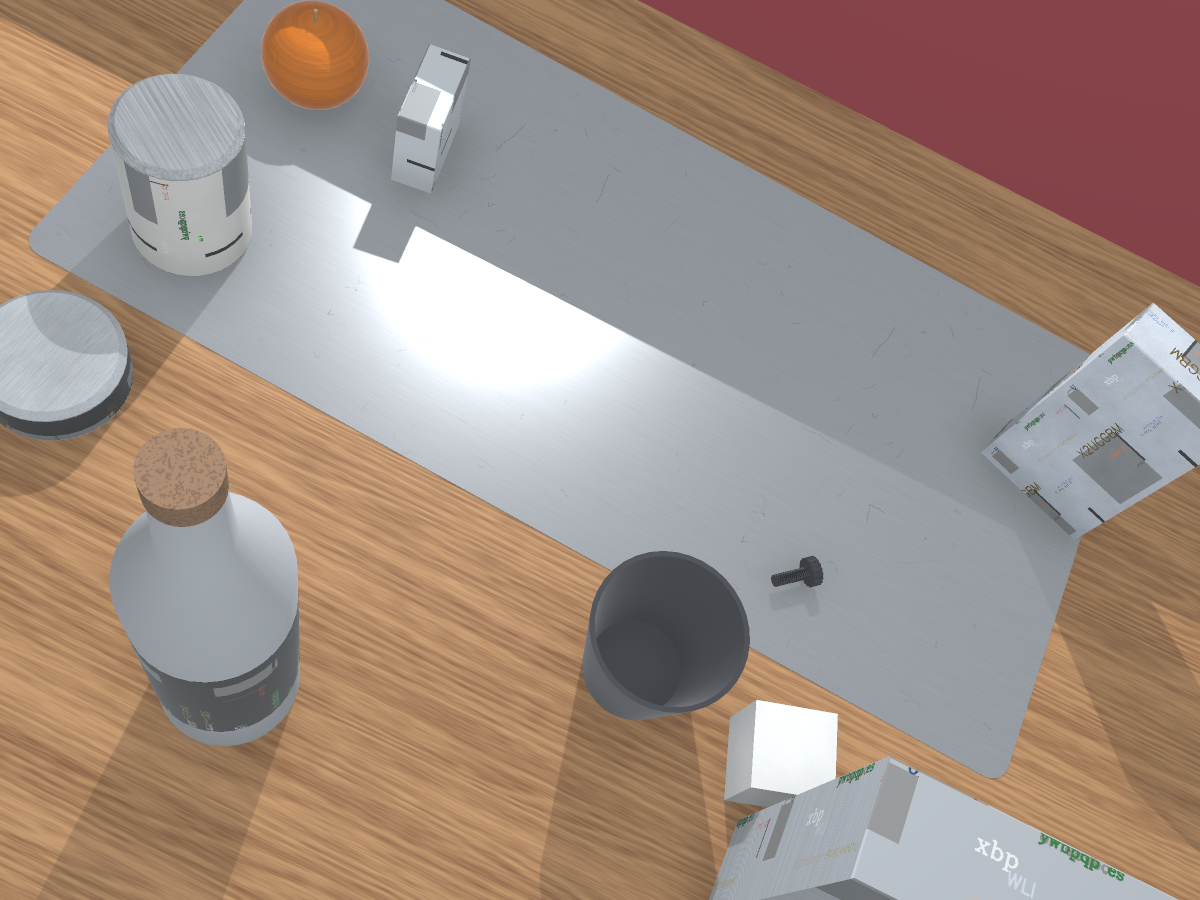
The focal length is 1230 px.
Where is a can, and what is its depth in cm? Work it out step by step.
Pixel: (183, 173)
Opposite edges: (164, 74), (209, 273)
Size in the image = √((209 - 164)² + (273 - 74)²) = 204 px
True size ≈ 12.3 cm
Distance from the camera = focal length · true size / size in the image = 1230 · 12.3 / 204 = 74.2 cm
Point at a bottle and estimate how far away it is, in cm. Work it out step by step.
Pixel: (208, 594)
Opposite edges: (110, 589), (297, 584)
Size in the image = √((297 - 110)² + (589 - 584)²) = 187 px
True size ≈ 7.4 cm
Distance from the camera = focal length · true size / size in the image = 1230 · 7.4 / 187 = 48.7 cm
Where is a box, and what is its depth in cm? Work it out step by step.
Pixel: (429, 118)
Opposite edges: (402, 183), (455, 53)
Size in the image = √((455 - 402)² + (183 - 53)²) = 140 px
True size ≈ 9.2 cm
Distance from the camera = focal length · true size / size in the image = 1230 · 9.2 / 140 = 80.8 cm
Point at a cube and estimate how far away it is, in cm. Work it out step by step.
Pixel: (778, 752)
Opposite edges: (728, 751), (835, 758)
Size in the image = √((835 - 728)² + (758 - 751)²) = 107 px
True size ≈ 6.2 cm
Distance from the camera = focal length · true size / size in the image = 1230 · 6.2 / 107 = 71.3 cm
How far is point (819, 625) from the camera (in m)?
0.774
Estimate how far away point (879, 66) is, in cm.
115.9
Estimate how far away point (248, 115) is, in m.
0.836
